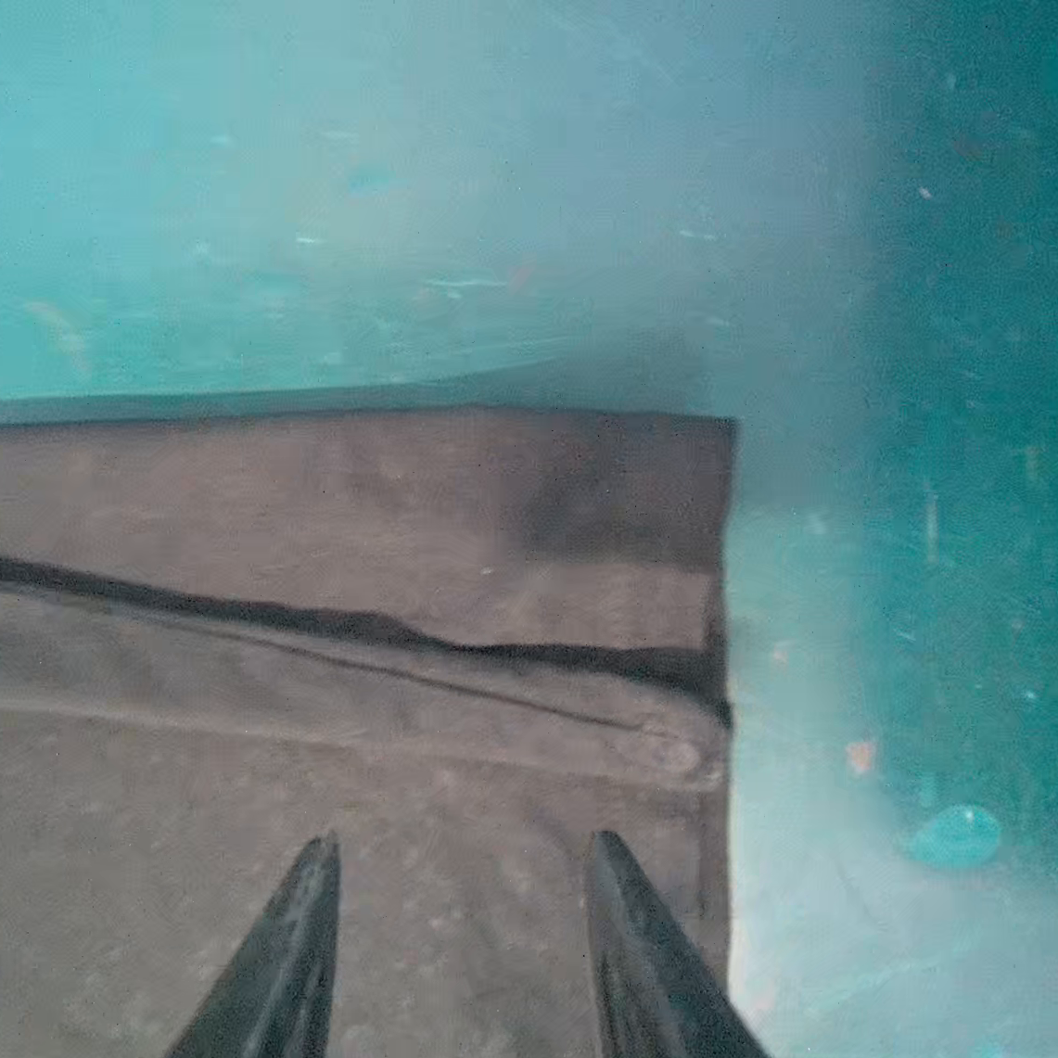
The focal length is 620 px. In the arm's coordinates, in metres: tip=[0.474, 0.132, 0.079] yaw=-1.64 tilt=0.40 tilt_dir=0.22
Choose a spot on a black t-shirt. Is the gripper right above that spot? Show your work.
Black t-shirt: pixel (135, 771)
Where the gripper would land: (469, 735)
Gap right in the picture ≈ -0.090 m
Gap up in the picture ≈ -0.017 m
Picture right, in the arm's axes = (cos(yaw), sin(yaw)) = (cos(-1.64), sin(-1.64)) = (-0.069, -0.998)
Picture up, in the arm's axes = (-sin(yaw), cos(yaw)) = (0.998, -0.069)
Move = gap right * picture right + gap up * picture up = -0.090 * (-0.069, -0.998) + (-0.017) * (0.998, -0.069) = (-0.011, 0.091) m
Goal = tip + move = (0.474, 0.132) + (-0.011, 0.091) = (0.463, 0.223) m
Length of the move = sqrt((-0.011)^2 + 0.091^2) = 0.092 m
Lined up (within 0.02 m)? 0.092 >= 0.02, so no
